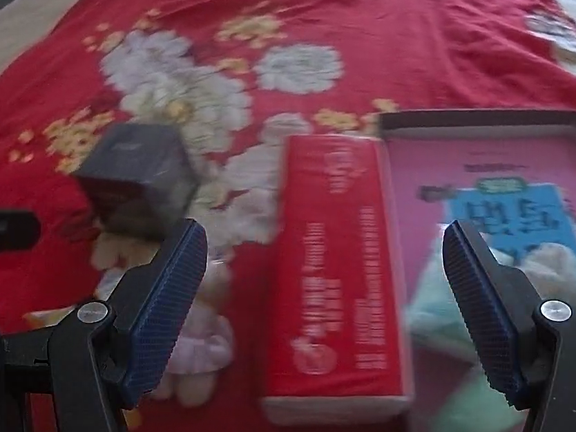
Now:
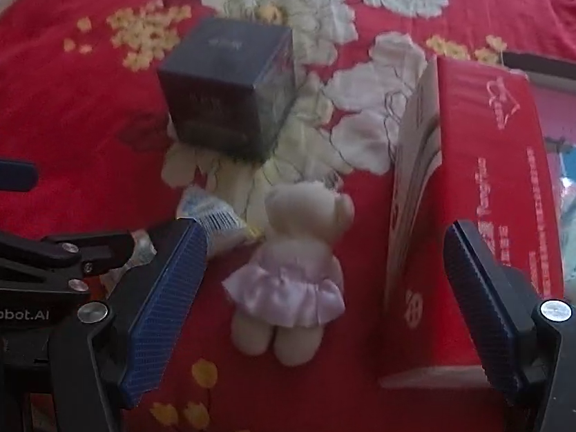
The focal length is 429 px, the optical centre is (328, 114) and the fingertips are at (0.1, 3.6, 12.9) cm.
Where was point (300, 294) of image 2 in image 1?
[189, 348]
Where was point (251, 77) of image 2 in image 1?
[144, 175]
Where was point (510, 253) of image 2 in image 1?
[340, 302]
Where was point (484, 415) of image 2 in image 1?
out of view
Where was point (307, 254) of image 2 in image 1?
[194, 316]
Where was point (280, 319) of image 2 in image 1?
[175, 369]
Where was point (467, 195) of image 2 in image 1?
[297, 257]
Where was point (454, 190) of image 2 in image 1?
[287, 253]
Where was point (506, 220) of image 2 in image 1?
[338, 274]
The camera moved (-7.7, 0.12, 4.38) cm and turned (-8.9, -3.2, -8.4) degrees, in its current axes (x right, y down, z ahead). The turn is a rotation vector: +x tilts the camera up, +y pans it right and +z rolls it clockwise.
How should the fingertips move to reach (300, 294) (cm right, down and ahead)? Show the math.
Same point in image 1: (189, 348)
Lens distortion: too large to triangulate
Estimated depth ≈ 21.1 cm
Right of the camera ≈ -1.5 cm
Down from the camera ≈ 9.5 cm
From the fingertips = (right, down, depth) - fingertips = (-1.5, 9.5, 21.1) - (0.1, 3.6, 12.9) = (-1.6, 5.9, 8.2) cm
Between the fingers? no
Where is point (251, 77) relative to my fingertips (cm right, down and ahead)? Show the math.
Same point in image 1: (144, 175)
Lens distortion: too large to triangulate
Estimated depth ≈ 26.5 cm
Right of the camera = (x - centre x) · depth / focal length = (251 - 328) · 26.5 / 429 = -4.8 cm
Down from the camera = (y - centre y) · depth / focal length = (77 - 114) · 26.5 / 429 = -2.3 cm
From the fingertips = (right, down, depth) - fingertips = (-4.8, -2.3, 26.5) - (0.1, 3.6, 12.9) = (-4.9, -5.9, 13.6) cm
Between the fingers? no
